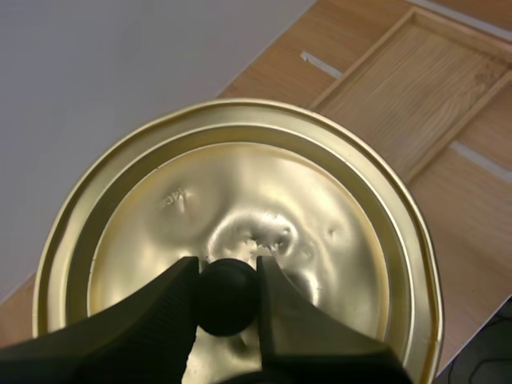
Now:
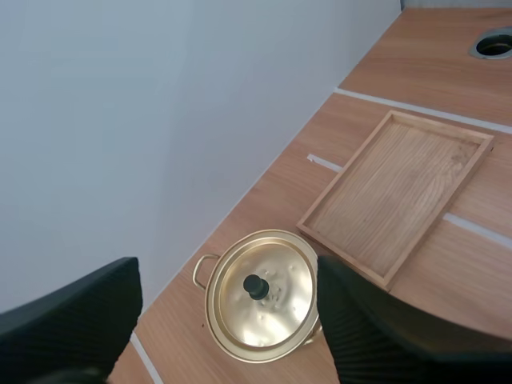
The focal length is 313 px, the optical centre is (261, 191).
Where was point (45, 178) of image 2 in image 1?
out of view
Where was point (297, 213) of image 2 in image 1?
hidden
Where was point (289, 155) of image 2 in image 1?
[279, 50]
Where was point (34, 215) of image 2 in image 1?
out of view
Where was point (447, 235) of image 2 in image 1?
[451, 166]
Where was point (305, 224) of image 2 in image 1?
hidden
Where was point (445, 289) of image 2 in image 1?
[437, 223]
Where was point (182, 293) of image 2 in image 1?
hidden
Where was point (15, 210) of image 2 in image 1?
out of view
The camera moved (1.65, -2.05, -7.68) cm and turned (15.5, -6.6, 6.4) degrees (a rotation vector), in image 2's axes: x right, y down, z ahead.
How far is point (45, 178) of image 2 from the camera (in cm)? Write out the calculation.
Match in image 1: out of view, so can't triangulate
Depth by eye ~ 36.0 cm
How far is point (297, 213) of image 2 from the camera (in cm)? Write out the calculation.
Match in image 1: hidden, so can't triangulate
Depth by eye ~ 52.7 cm
